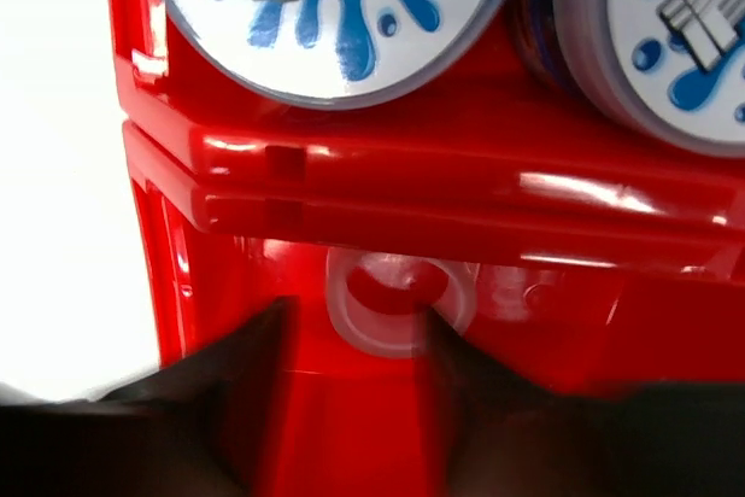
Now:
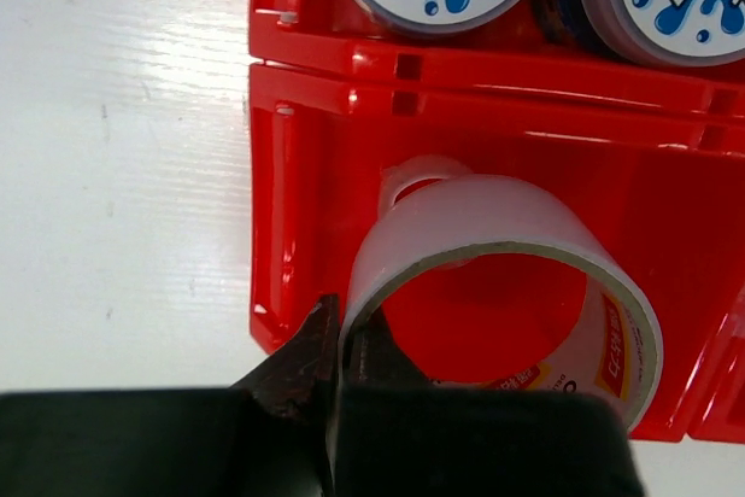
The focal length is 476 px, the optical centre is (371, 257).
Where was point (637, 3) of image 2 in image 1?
[639, 64]
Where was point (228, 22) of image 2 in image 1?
hidden
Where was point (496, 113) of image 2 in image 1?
[420, 229]
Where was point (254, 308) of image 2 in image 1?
hidden
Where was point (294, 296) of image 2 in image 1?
hidden
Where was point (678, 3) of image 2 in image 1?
[706, 63]
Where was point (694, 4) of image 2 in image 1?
[733, 65]
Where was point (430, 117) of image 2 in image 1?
[324, 233]
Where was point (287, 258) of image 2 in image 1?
hidden
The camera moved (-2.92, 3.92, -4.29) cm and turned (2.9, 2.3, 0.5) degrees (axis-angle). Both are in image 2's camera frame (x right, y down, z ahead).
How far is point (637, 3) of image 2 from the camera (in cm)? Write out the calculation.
Same point in image 1: (639, 64)
Lens distortion: small
Corrected for the turn = (639, 64) rotated by (-2.9, -2.3, -0.5) degrees = (608, 93)
Disparity in y = 93 - 3 = 90 px
Pixels from centre = 93 - 257 = -164 px
Depth = (focal length · move down - pixels from centre · move ahead) / disparity = (476 · 3.92 - (-164) · (-4.29)) / 90 = (1865.92 - 703.56) / 90 = 1162.36 / 90 = 12.9 cm
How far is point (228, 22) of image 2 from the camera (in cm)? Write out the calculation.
Same point in image 1: hidden, so can't triangulate
Depth ≈ 19.3 cm
